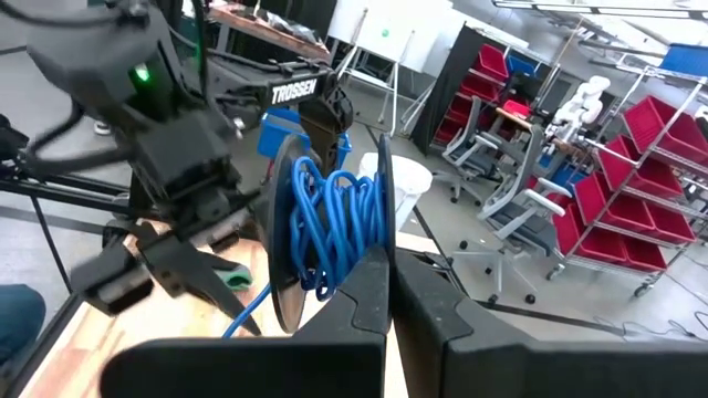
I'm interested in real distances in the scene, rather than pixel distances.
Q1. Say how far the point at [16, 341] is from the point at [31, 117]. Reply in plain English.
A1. Around 230 centimetres, point to point.

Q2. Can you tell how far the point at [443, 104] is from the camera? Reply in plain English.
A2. It's about 455 centimetres away.

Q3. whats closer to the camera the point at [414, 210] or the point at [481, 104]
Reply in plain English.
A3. It's the point at [414, 210].

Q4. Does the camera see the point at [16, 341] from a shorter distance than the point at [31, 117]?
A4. yes

